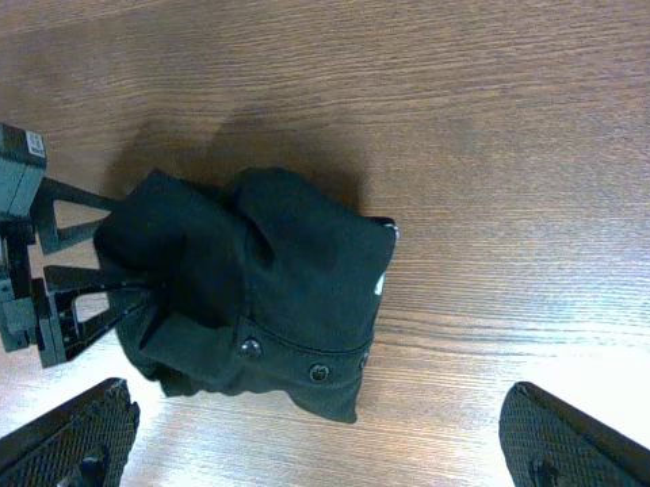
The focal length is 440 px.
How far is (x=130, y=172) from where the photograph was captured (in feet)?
1.223

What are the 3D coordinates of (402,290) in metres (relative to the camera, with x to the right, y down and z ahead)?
(0.058, 0.035, 0.329)

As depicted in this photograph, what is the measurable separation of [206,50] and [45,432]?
1.076 ft

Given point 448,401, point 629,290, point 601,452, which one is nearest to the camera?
point 601,452

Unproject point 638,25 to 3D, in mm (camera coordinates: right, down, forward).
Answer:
(188, -131, 264)

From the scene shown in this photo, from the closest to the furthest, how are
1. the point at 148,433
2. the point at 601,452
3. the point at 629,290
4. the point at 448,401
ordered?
1. the point at 601,452
2. the point at 629,290
3. the point at 448,401
4. the point at 148,433

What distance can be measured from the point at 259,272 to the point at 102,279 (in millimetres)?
98

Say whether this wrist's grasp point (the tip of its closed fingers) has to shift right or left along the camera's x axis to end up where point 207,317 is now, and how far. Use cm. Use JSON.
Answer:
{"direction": "left", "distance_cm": 7.7}

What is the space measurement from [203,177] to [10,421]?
36.5cm

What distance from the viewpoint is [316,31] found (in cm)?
31.4

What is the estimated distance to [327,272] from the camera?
0.271 metres

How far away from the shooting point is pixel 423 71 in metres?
0.300

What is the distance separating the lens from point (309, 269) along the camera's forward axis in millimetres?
270

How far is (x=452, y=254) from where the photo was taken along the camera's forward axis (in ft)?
1.032

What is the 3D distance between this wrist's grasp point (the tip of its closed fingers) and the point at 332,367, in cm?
18.6

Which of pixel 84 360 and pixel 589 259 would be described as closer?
pixel 589 259

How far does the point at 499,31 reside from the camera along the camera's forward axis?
0.931ft

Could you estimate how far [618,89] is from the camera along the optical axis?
0.272 m

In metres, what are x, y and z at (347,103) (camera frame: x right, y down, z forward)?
(0.016, -0.101, 0.316)

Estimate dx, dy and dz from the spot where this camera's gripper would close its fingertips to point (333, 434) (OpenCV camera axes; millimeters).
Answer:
(9, 125, 270)

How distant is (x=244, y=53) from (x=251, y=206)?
13.1 centimetres

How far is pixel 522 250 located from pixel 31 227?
32.8 cm

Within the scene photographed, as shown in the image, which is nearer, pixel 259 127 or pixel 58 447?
pixel 58 447

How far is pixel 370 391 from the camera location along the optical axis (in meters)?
0.349

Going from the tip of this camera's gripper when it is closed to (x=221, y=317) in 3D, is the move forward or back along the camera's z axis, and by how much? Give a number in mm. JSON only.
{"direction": "forward", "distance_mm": 197}

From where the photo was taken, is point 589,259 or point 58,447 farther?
point 589,259

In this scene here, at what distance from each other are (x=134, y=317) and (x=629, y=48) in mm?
362
